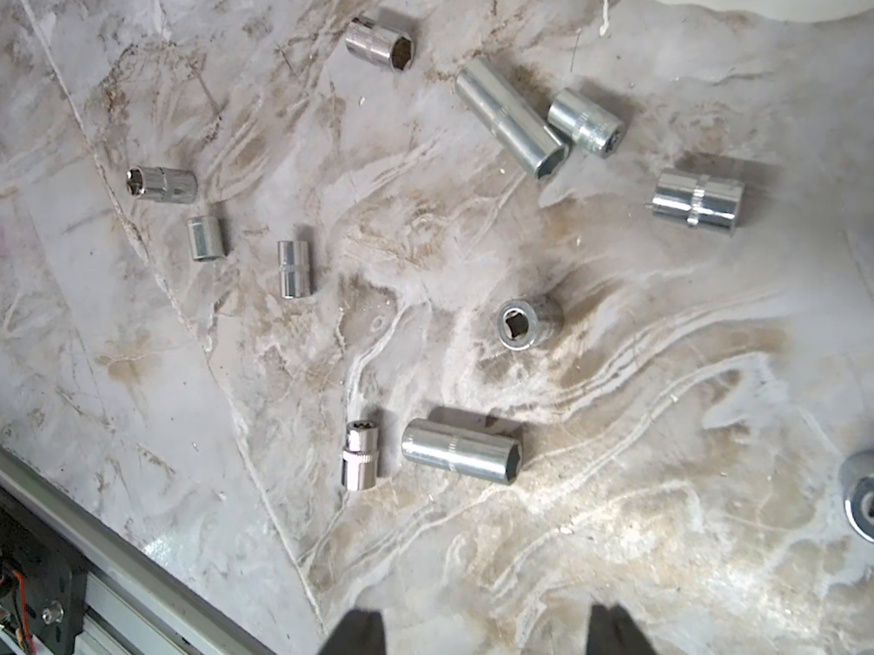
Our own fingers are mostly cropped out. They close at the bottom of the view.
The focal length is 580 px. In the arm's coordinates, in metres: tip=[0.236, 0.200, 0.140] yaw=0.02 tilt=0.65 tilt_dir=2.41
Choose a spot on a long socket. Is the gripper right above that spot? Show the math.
Long socket: at (480, 454)
Going straight down, the gripper lands at: (667, 447)
Error right in the picture ≈ -0.066 m
Error up in the picture ≈ -0.008 m
Picture right, in the arm's axes = (cos(yaw), sin(yaw)) = (cos(0.02), sin(0.02)) = (1.000, 0.020)
Picture up, in the arm's axes = (-sin(yaw), cos(yaw)) = (-0.020, 1.000)
Move = error right · picture right + error up · picture up = -0.066 · (1.000, 0.020) + (-0.008) · (-0.020, 1.000) = (-0.066, -0.009) m
New position = tip + move = (0.236, 0.200) + (-0.066, -0.009) = (0.170, 0.191) m
Length of the move = √((-0.066)² + (-0.009)²) = 0.067 m
Lined up (within 0.02 m)? 0.067 ≥ 0.02, so no
